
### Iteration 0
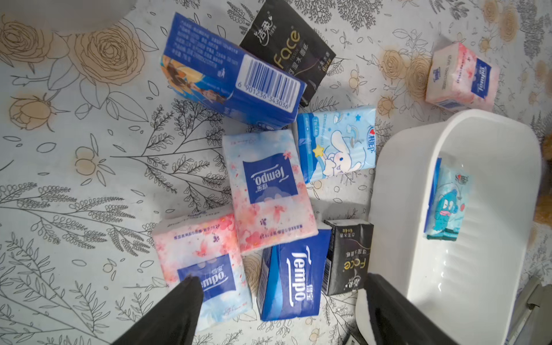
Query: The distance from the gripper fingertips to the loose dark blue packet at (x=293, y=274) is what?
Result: 6 cm
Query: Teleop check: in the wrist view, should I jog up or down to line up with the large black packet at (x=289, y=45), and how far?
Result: up: 10 cm
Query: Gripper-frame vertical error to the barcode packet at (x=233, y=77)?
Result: up: 8 cm
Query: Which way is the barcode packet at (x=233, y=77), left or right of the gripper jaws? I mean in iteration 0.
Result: left

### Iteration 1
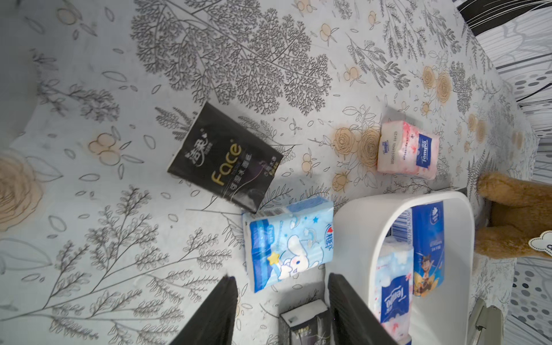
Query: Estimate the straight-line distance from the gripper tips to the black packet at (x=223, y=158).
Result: 7 cm
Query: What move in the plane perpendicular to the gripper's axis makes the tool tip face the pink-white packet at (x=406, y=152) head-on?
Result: right: 13 cm, up: 2 cm
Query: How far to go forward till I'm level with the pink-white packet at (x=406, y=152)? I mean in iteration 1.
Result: 13 cm
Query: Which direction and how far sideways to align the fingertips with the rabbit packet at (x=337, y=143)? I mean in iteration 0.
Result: right: 5 cm
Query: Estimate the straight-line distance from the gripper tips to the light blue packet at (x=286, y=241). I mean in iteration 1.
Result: 5 cm
